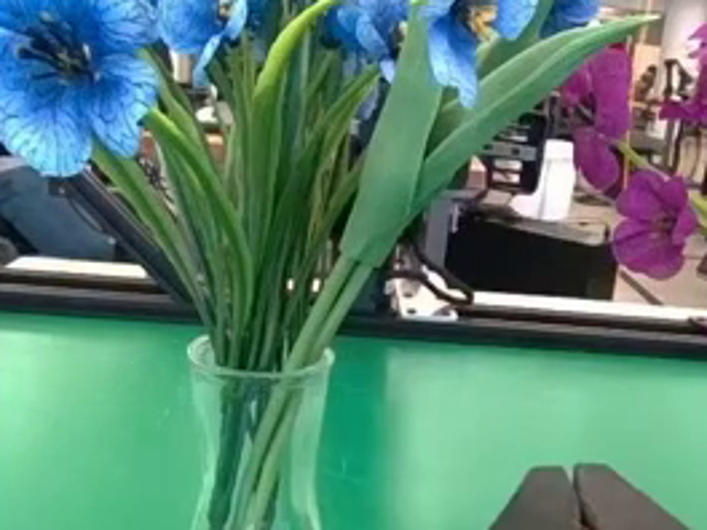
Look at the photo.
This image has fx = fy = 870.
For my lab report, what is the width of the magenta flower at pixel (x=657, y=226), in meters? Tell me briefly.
The real-world width of the magenta flower at pixel (x=657, y=226) is close to 0.020 m.

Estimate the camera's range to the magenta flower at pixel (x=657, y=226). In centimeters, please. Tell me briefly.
The magenta flower at pixel (x=657, y=226) is at a depth of 24.9 cm.

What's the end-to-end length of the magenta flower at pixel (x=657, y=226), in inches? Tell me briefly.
Along its longest axis, the magenta flower at pixel (x=657, y=226) measures 1.1 in.

